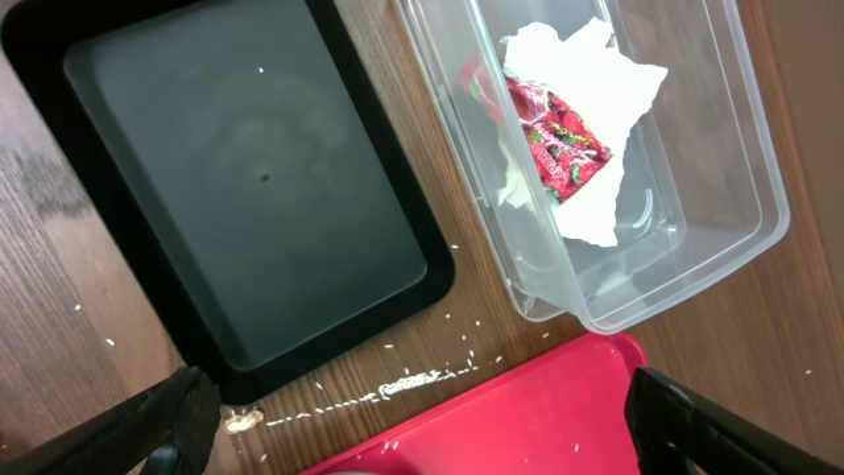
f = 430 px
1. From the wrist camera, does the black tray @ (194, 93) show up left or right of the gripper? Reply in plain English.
That's left.
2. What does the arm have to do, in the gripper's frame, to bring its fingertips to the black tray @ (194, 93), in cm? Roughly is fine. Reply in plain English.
It's 16 centimeters to the left, 3 centimeters up and 24 centimeters forward in the gripper's frame.
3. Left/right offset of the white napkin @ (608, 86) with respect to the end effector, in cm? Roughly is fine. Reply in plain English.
Best guess: 15 centimeters to the right.
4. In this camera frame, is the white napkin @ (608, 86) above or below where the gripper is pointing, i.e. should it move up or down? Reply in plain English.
Camera frame says up.
